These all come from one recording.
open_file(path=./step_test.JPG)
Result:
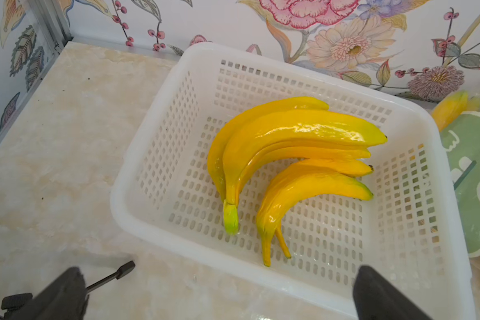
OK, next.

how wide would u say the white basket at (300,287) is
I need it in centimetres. 35.3 centimeters
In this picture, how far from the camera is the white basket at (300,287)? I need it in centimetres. 24.1 centimeters
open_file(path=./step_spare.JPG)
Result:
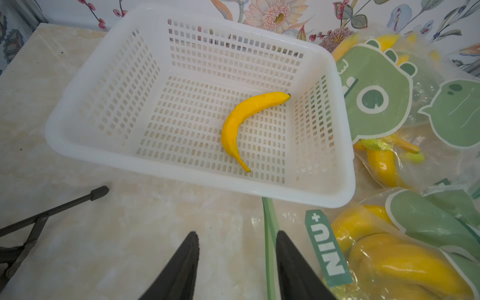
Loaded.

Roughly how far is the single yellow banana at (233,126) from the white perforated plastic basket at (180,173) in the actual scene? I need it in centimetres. 13.7 centimeters
